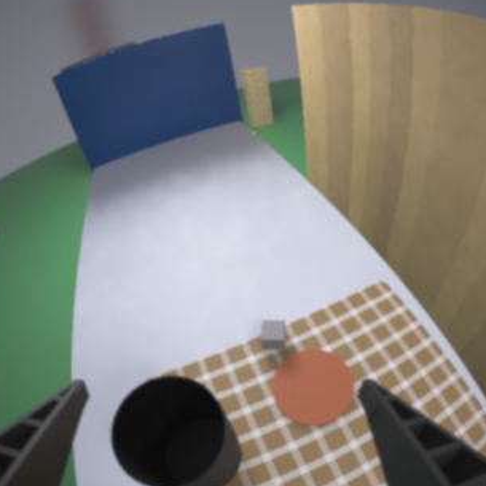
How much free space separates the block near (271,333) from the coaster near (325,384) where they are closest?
approximately 12 mm
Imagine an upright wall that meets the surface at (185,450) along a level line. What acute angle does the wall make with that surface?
approximately 90°
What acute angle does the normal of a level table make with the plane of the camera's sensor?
approximately 41°
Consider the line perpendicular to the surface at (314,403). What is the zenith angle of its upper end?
approximately 0°
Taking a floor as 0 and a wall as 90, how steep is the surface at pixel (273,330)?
approximately 1°
